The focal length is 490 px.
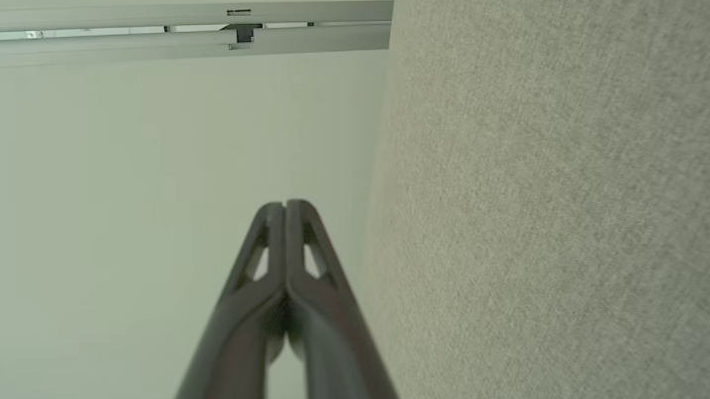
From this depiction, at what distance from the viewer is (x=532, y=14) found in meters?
0.209

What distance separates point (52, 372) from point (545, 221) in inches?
38.67

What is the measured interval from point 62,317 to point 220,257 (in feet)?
1.014

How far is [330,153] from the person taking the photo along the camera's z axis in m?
0.774

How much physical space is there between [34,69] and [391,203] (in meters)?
0.517

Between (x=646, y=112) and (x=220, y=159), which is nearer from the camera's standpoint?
(x=646, y=112)

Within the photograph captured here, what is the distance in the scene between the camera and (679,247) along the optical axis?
0.158 meters

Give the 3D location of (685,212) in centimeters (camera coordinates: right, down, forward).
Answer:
(9.3, 0.3, 15.5)

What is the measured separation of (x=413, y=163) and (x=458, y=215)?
73mm

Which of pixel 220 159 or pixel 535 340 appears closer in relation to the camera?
pixel 535 340

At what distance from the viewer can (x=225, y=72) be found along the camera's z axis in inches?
25.91

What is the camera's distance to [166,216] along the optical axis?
2.475 ft

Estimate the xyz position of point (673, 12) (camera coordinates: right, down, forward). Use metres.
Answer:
(0.090, -0.053, 0.151)

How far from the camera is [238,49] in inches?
25.41

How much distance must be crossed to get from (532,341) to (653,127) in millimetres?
109

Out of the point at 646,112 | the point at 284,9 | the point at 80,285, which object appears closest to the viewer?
the point at 646,112

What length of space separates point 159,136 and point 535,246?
0.594 m

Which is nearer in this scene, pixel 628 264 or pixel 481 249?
pixel 628 264

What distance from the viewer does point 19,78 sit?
577 millimetres

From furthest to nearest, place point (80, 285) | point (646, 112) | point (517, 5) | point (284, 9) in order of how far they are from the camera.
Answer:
point (80, 285) > point (284, 9) > point (517, 5) > point (646, 112)

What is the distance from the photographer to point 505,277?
0.244 meters

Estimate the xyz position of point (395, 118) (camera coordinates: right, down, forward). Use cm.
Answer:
(2.9, -6.0, 37.4)

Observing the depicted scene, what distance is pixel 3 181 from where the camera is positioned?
2.110 feet
